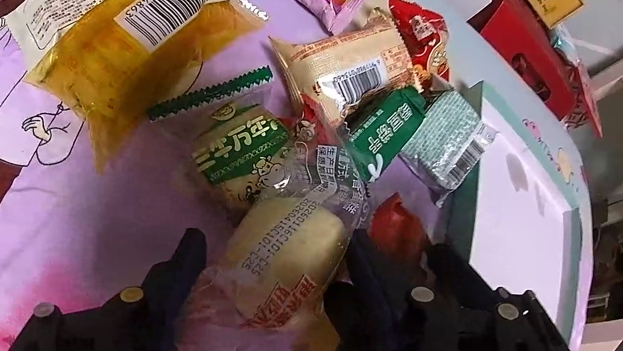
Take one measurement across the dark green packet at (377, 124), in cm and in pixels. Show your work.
True size ≈ 3.2 cm
Opposite edges: (358, 109), (404, 147)
Size in the image = √((404 − 358)² + (147 − 109)²) = 60 px
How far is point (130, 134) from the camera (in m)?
0.140
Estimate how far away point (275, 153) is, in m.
0.143
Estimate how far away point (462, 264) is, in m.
0.131
